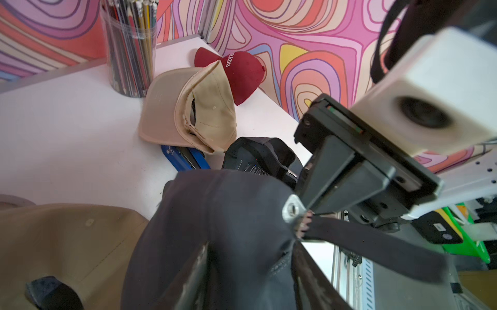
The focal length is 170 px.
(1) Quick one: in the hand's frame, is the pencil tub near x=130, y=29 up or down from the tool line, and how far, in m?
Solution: Approximately 0.129 m up.
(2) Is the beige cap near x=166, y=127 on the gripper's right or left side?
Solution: Pretty sure it's left.
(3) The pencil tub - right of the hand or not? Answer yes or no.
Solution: No.
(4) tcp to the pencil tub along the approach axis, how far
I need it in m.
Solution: 0.284 m along the approach axis.
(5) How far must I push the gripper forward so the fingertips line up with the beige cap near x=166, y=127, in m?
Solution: 0.276 m ahead.
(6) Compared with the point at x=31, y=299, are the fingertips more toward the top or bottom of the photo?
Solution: The fingertips are closer to the top edge than the point at x=31, y=299.
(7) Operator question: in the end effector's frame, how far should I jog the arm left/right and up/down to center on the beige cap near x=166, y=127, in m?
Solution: Move 0.169 m left and 0.030 m down.
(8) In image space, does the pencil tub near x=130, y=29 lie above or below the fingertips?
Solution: The pencil tub near x=130, y=29 appears above the fingertips in the picture.
